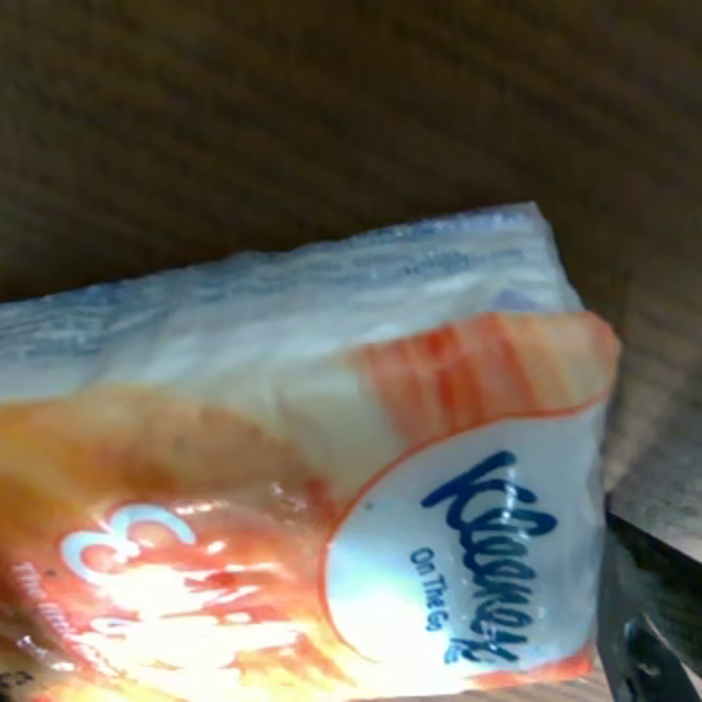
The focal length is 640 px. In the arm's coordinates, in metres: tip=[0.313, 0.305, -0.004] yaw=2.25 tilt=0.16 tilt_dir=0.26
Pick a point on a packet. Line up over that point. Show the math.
Packet: at (209, 480)
Spot straight below the gripper: (291, 535)
Offset right in the image: about -0.005 m
Offset up in the image: about 0.040 m
Image right, in the arm's axes = (cos(yaw), sin(yaw)) = (cos(2.25), sin(2.25)) = (-0.628, 0.778)
Image up, in the arm's axes = (-sin(yaw), cos(yaw)) = (-0.778, -0.628)
Move = offset right * image right + offset up * image up = -0.005 * (-0.628, 0.778) + 0.040 * (-0.778, -0.628) = (-0.028, -0.029) m
Target = tip + move = (0.313, 0.305) + (-0.028, -0.029) = (0.285, 0.276) m
Distance to move = sqrt((-0.028)^2 + (-0.029)^2) = 0.040 m
Lined up before the move (within 0.02 m)? 0.040 >= 0.02, so no
